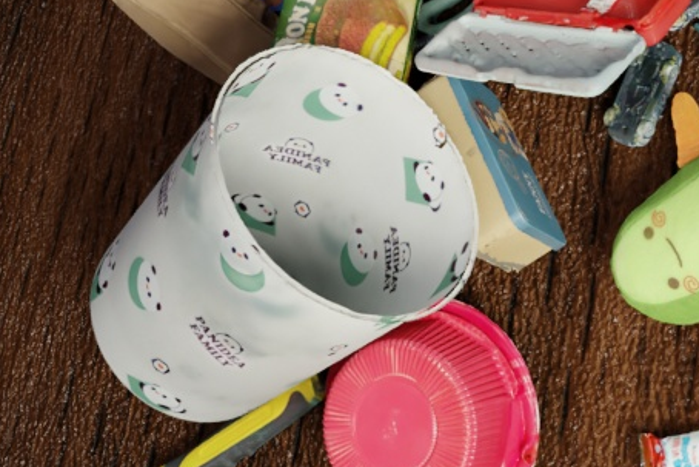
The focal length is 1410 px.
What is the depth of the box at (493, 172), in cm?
117.6
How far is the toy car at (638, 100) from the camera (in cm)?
116.2
